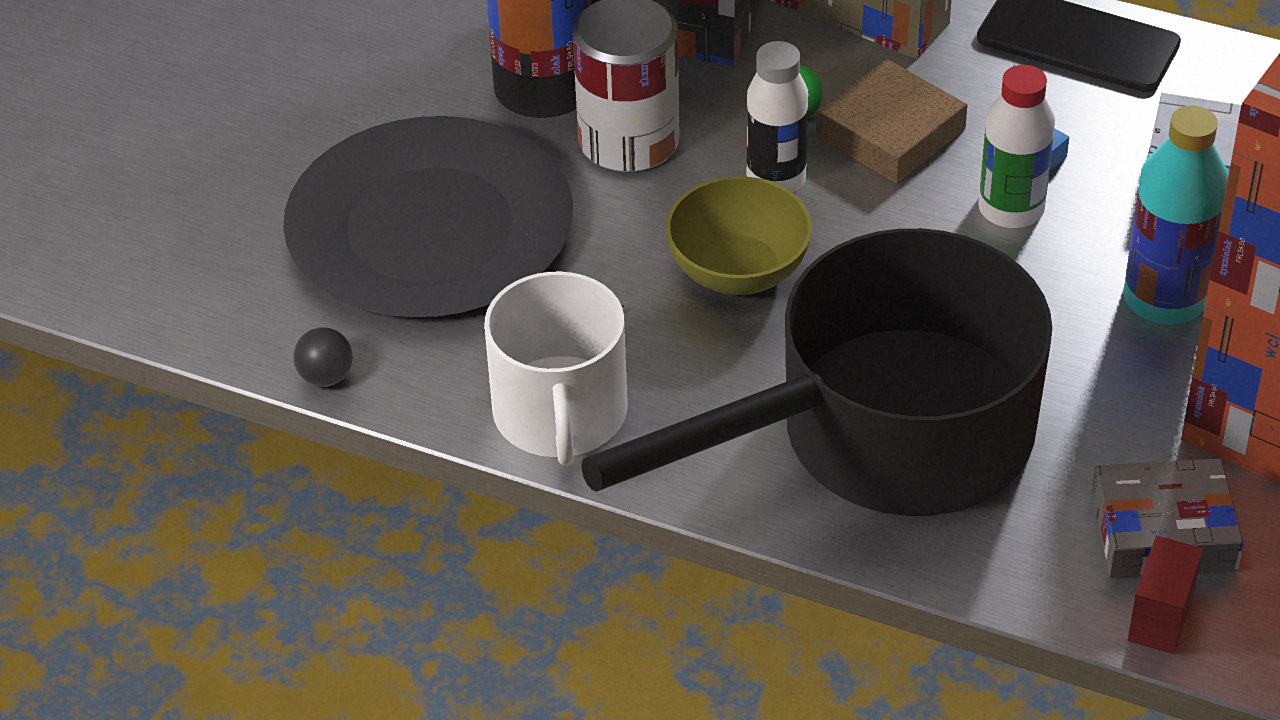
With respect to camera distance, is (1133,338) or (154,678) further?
(154,678)

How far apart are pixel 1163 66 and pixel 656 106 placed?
0.391 m

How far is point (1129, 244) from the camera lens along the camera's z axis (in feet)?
6.351

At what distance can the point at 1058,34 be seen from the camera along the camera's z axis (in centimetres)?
207.9

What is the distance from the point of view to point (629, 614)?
2620 millimetres

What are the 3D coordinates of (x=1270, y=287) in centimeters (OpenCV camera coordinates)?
(38.3, -4.4, 167.5)

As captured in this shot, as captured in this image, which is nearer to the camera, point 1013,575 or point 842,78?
point 1013,575

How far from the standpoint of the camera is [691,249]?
1.929 meters

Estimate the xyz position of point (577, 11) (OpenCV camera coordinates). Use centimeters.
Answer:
(-4.5, -25.0, 198.4)

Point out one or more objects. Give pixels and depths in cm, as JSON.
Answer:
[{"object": "can", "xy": [627, 84], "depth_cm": 193.2}, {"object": "mug", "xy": [556, 339], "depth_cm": 185.7}]

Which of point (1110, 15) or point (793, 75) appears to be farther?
point (1110, 15)

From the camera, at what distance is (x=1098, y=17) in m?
2.092

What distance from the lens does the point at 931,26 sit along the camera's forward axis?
2.072 meters

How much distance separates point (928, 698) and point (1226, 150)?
2.540 feet

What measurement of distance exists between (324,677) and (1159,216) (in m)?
1.067

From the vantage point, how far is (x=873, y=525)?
5.797 ft

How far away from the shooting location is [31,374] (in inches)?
112.30

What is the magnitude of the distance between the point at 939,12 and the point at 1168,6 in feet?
3.977
